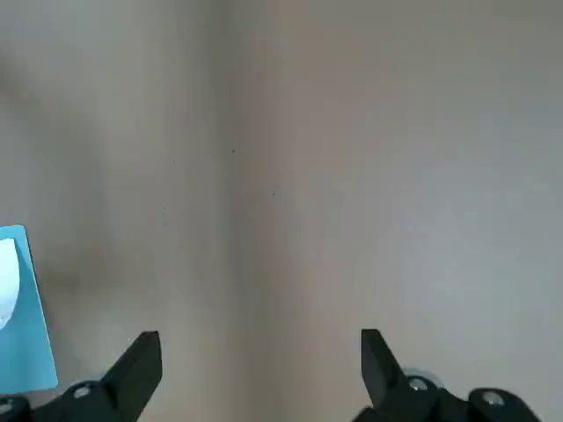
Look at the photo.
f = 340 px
From the viewpoint of this photo, the clipboard located at column 23, row 324 is 596 mm away.
From where the picture was taken, pixel column 287, row 28 is about 561 mm away.
The distance separating the clipboard located at column 23, row 324 and pixel column 140, row 181 is roughly 328 mm.
The scene depth at pixel column 196, row 307 is 610 mm.
